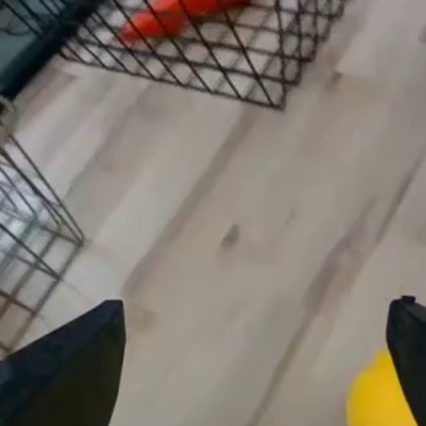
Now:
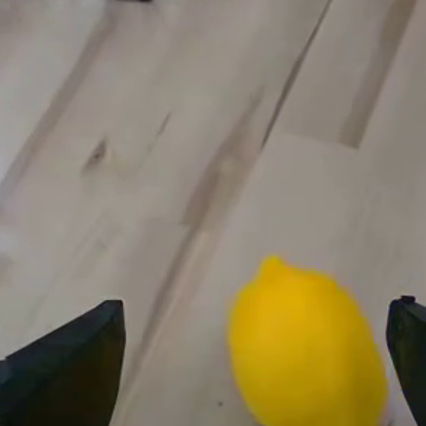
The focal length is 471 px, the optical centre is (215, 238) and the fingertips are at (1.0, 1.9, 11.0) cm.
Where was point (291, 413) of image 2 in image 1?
out of view
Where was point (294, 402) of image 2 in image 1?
out of view
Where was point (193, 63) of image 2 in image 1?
[317, 167]
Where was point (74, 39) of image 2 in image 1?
[215, 135]
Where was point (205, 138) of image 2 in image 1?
[324, 233]
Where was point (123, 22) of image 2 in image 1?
[258, 125]
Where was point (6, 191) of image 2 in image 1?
[151, 260]
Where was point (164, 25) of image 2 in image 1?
[293, 131]
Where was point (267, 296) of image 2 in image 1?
[383, 381]
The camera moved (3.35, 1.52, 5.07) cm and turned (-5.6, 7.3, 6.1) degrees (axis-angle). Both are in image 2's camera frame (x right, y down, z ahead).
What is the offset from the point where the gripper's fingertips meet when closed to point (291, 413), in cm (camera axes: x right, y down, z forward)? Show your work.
Same point in image 1: out of view, so can't triangulate
Depth ~ 14.8 cm
Right of the camera = (x - centre x) * depth / focal length = (291 - 215) * 14.8 / 471 = 2.4 cm
Down from the camera = (y - centre y) * depth / focal length = (413 - 238) * 14.8 / 471 = 5.5 cm
Offset = (right, down, depth) - fingertips = (2.4, 5.5, 14.8) - (1.0, 1.9, 11.0) = (1.4, 3.6, 3.8) cm
If I closed now, would that point be between the fingertips? no
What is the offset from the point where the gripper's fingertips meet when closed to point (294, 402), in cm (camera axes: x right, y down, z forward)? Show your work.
Same point in image 1: out of view, so can't triangulate
Depth ~ 14.7 cm
Right of the camera = (x - centre x) * depth / focal length = (294 - 215) * 14.7 / 471 = 2.5 cm
Down from the camera = (y - centre y) * depth / focal length = (402 - 238) * 14.7 / 471 = 5.1 cm
Offset = (right, down, depth) - fingertips = (2.5, 5.1, 14.7) - (1.0, 1.9, 11.0) = (1.5, 3.2, 3.7) cm
If I closed now, would that point be between the fingertips? no
